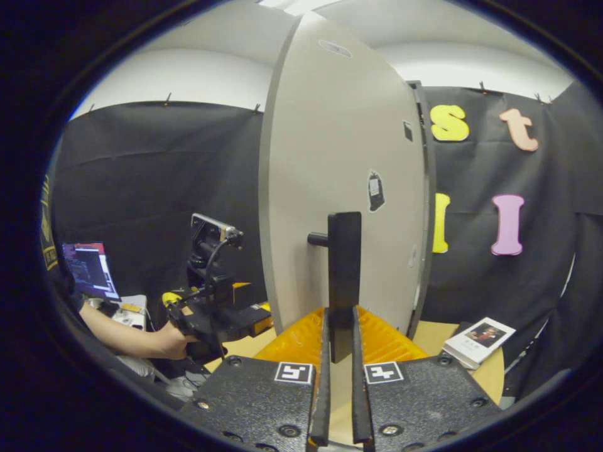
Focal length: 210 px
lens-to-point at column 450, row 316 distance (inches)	24.2
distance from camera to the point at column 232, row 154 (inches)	33.0
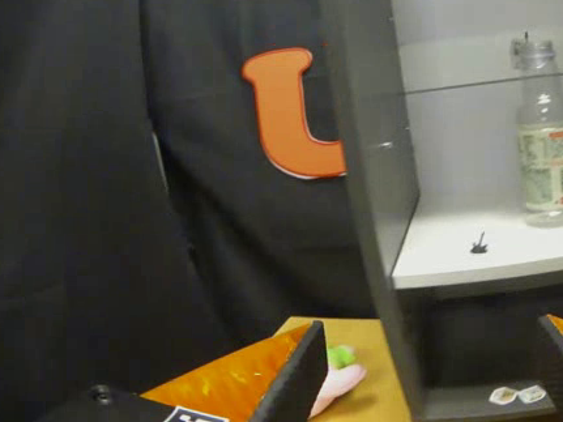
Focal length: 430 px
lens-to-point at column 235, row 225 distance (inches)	36.5
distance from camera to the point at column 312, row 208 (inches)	32.7
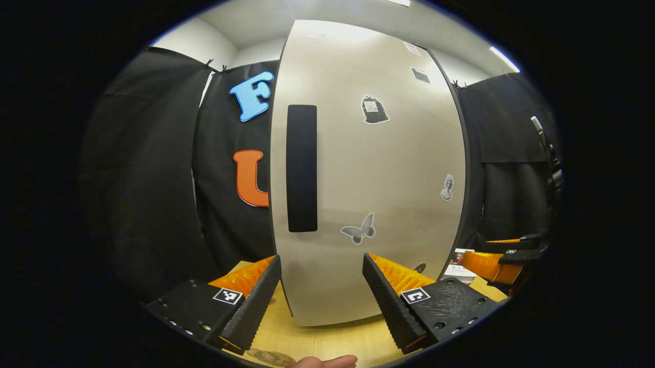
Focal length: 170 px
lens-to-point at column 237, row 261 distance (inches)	28.6
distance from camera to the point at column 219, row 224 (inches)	27.6
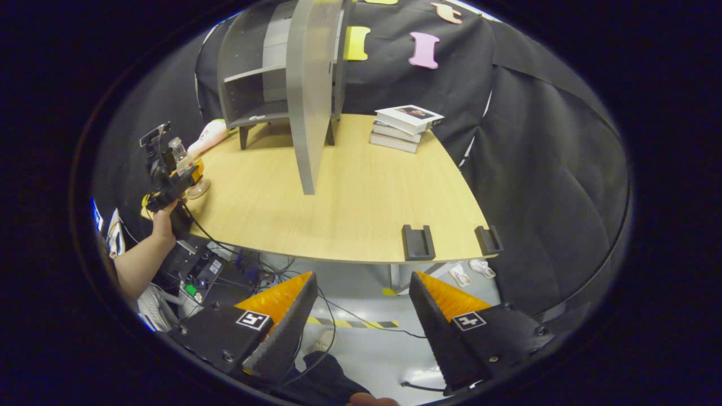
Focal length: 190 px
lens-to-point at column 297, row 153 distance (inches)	6.8
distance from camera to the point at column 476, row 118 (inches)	30.1
